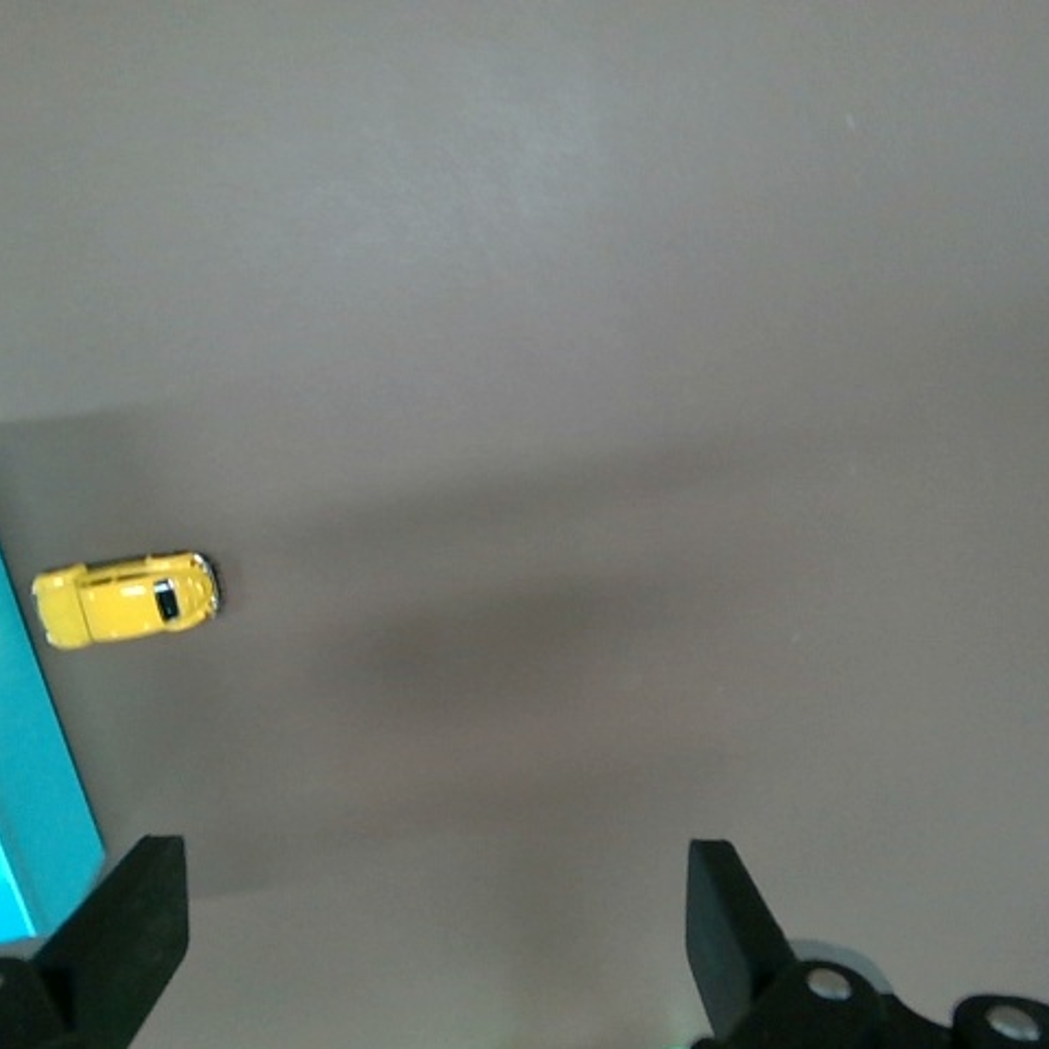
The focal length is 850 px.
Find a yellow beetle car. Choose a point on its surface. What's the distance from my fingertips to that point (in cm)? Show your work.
Where the fingertips would meet: at (441, 854), depth ≈ 16.4 cm
Yellow beetle car: at (125, 599), depth ≈ 49.3 cm
Ahead = object depth − fingertip depth = 49.3 − 16.4 = 32.9 cm
Right of the fingertips ≈ -20.5 cm
Down from the fingertips ≈ -2.4 cm
Total distance = √(ahead² + right² + down²) = √(32.9² + (-20.5)² + (-2.4)²) = 38.8 cm
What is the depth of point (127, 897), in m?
0.127
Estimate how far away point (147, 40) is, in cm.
44.8
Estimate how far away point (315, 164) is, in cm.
46.5
